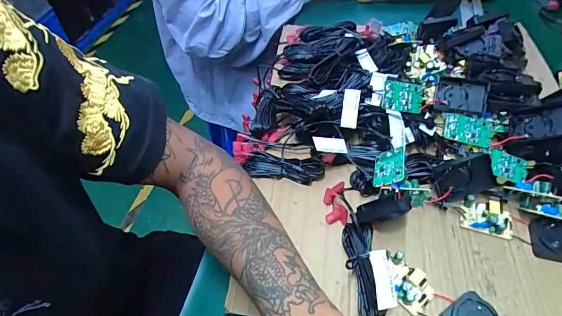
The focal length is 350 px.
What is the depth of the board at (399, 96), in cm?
43.7
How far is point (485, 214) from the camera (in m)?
0.372
